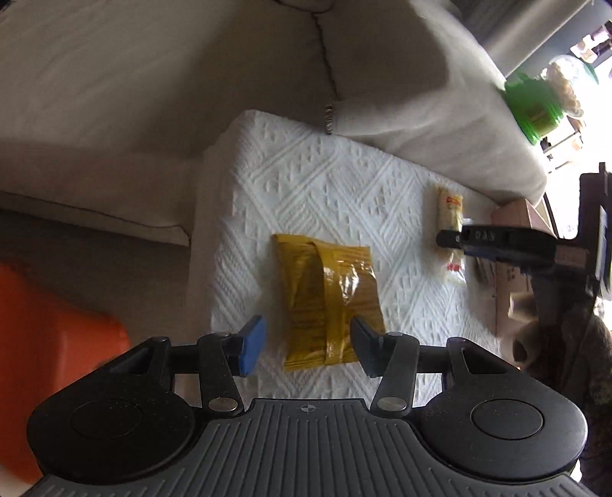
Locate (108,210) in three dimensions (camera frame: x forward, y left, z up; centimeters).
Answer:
(41.2, 34.8, 7.5)

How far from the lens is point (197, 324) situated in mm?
194

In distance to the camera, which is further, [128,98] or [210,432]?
[128,98]

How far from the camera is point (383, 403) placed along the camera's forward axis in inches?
2.42

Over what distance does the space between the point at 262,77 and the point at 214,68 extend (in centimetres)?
7.5

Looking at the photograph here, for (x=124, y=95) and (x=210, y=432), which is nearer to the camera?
(x=210, y=432)

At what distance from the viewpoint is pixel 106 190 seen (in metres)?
0.354

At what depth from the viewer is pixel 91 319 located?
448 mm

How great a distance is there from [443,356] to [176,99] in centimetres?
39.4

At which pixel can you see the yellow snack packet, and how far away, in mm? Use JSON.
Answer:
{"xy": [328, 291], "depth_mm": 197}

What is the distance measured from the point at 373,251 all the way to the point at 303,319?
0.341 feet

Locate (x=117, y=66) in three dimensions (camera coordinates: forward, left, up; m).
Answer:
(0.281, 0.275, 0.273)

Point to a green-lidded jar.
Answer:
[535, 107]

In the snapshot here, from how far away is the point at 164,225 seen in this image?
18.23 inches

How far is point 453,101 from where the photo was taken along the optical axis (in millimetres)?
222

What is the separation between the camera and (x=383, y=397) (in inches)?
2.51

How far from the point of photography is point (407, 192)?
306mm

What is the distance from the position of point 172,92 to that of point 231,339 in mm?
359

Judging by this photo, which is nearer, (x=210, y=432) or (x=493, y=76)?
(x=210, y=432)
